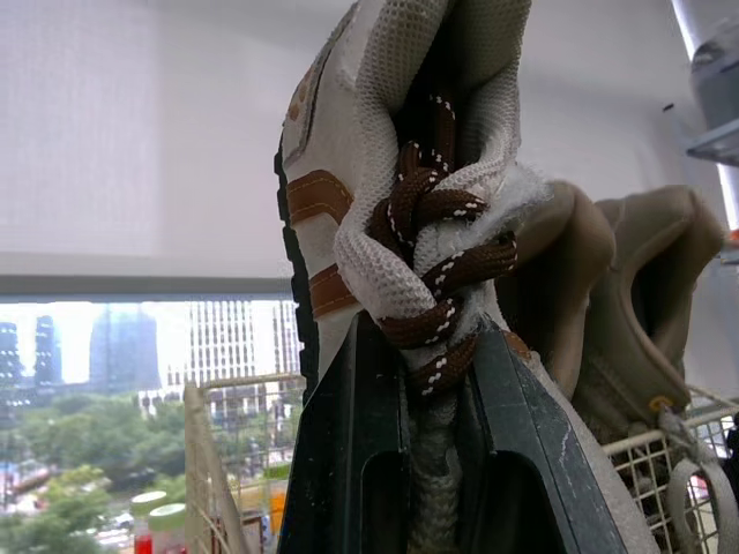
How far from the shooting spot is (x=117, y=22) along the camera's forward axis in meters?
0.936

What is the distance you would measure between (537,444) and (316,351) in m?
0.068

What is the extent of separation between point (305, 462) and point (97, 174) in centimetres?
101.1

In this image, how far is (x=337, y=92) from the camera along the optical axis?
0.293ft

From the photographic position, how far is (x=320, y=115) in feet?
0.328

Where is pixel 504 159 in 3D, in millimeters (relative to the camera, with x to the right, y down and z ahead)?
(24, -20, 79)

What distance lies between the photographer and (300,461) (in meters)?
0.061

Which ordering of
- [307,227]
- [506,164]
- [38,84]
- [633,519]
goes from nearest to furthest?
[633,519]
[506,164]
[307,227]
[38,84]

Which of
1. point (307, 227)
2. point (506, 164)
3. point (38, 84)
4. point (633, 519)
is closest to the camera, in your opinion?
point (633, 519)

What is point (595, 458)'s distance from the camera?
2.47 inches

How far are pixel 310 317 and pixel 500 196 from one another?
0.066m

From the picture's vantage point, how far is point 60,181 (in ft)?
2.840

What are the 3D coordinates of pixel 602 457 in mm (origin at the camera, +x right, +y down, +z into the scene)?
(33, 26, 64)

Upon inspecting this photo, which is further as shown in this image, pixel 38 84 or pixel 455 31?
pixel 38 84

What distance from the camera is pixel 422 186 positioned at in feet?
0.241

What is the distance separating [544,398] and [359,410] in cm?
2.7

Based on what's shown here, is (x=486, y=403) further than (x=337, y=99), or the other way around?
(x=337, y=99)

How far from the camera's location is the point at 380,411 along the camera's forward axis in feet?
0.206

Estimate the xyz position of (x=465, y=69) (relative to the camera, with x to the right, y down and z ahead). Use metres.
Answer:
(0.018, -0.039, 0.085)

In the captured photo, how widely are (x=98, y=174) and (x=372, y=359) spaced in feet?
3.302

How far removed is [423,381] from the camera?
6.8cm

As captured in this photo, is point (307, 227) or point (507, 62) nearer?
point (507, 62)

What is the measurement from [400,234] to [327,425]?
3.1 cm
